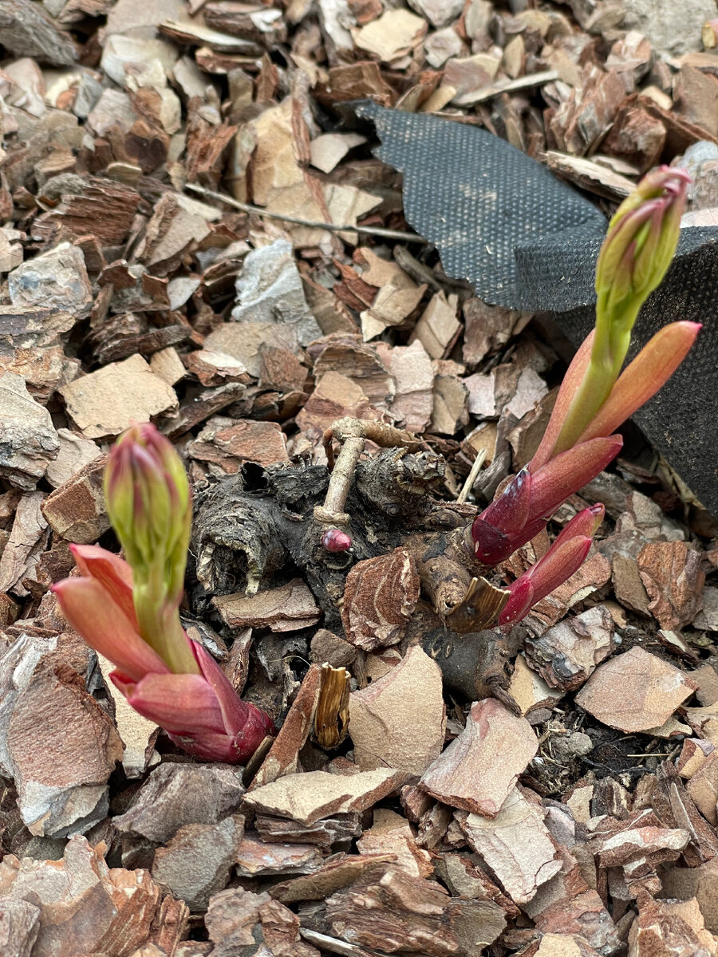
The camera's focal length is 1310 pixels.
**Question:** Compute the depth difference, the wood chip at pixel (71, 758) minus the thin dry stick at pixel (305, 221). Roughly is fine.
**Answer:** -0.16 meters

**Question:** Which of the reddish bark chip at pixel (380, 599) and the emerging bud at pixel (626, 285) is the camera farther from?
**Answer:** The reddish bark chip

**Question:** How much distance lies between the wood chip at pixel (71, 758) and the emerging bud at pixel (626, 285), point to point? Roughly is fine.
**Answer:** 0.17 meters

